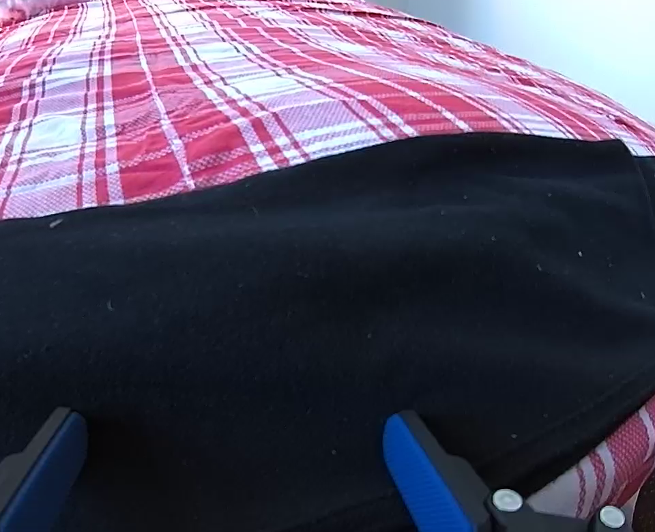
How much distance separates the camera from the red plaid bed at x=143, y=108? Answer in a sentence. -> It's about 27.1 centimetres away.
depth from camera for the point at x=413, y=239
Answer in a sentence. -> That's 14.3 centimetres.
At what distance from the camera does the point at x=301, y=271 appear? Tell me briefly. -> 12.7 centimetres from the camera.
For this photo, is the point at x=207, y=166 or the point at x=284, y=406 closer to the camera? Answer in a sentence. -> Pretty sure it's the point at x=284, y=406.
